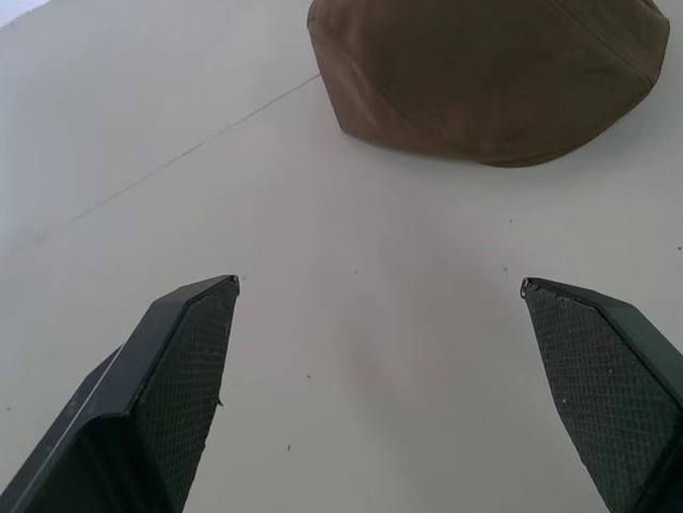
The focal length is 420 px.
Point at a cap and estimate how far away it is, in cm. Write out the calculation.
Pixel: (490, 71)
Endpoints: (324, 83), (655, 83)
Apparent size = 655 - 324 = 331 px
Actual size: about 19.6 cm
Distance from the camera = focal length * actual size / apparent size = 420 * 19.6 / 331 = 24.9 cm
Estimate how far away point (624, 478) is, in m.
0.067
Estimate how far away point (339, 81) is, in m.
0.280
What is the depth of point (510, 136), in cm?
24.3
